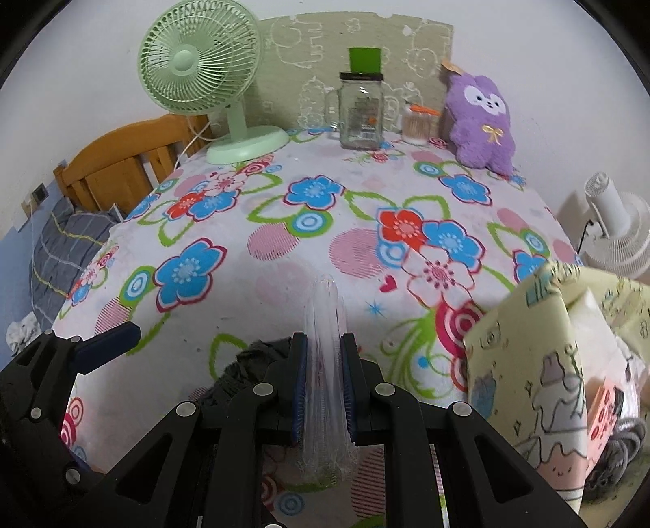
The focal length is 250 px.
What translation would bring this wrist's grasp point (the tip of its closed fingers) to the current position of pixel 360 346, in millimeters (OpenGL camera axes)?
(25, -11, -39)

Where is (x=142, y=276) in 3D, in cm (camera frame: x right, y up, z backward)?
(-19.9, 0.2, -22.5)

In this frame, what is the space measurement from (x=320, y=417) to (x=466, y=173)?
406 millimetres

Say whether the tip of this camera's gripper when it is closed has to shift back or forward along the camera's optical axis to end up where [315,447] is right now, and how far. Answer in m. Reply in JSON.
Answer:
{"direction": "back", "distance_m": 0.039}

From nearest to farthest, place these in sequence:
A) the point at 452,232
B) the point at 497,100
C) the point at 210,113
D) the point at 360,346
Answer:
the point at 360,346
the point at 452,232
the point at 497,100
the point at 210,113

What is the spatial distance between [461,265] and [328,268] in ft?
0.411

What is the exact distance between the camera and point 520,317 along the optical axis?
89 mm

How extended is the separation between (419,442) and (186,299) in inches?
8.38

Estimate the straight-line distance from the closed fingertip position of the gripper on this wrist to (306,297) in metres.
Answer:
0.072

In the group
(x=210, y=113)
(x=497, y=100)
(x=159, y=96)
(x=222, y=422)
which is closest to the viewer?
(x=222, y=422)

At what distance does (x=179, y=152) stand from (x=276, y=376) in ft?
2.372

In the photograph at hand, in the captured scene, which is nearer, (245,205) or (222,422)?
(222,422)

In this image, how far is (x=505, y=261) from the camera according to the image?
0.210 meters

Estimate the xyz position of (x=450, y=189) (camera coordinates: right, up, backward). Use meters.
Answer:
(0.175, 0.122, -0.297)

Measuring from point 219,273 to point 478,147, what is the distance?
0.430 m

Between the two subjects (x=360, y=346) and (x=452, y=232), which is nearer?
(x=360, y=346)

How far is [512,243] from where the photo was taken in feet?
0.744

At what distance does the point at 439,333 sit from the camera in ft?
0.554

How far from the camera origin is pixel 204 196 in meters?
0.319

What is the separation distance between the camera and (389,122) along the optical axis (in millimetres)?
449

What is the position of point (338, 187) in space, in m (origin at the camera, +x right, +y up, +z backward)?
(0.019, 0.116, -0.303)

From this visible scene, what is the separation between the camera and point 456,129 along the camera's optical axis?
1.114ft

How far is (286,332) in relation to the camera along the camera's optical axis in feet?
0.586

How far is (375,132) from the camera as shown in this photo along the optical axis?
0.354m

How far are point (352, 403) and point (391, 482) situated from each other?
0.032 m

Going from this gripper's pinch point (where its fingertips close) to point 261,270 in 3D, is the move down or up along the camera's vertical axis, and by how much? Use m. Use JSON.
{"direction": "up", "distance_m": 0.044}

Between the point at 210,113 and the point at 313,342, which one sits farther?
the point at 210,113
